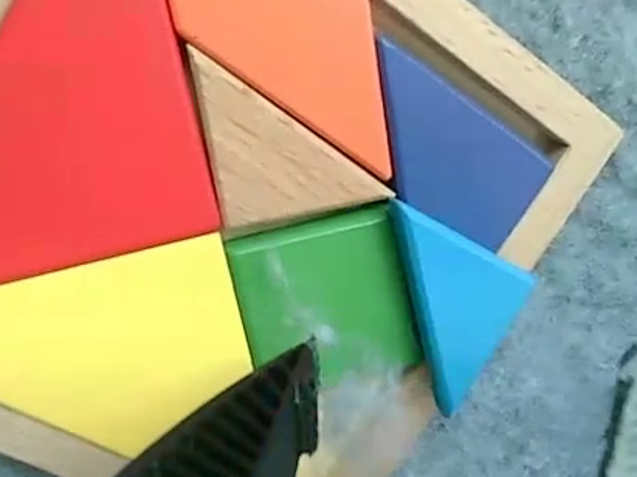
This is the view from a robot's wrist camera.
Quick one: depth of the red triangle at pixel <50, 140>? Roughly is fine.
Estimated at 12 cm.
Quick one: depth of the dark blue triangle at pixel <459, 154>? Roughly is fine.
Estimated at 14 cm.
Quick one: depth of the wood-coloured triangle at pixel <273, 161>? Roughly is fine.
Estimated at 13 cm.
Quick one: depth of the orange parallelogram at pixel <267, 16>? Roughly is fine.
Estimated at 13 cm.
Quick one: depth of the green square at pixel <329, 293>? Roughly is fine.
Estimated at 14 cm.
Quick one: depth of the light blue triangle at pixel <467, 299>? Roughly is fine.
Estimated at 15 cm.
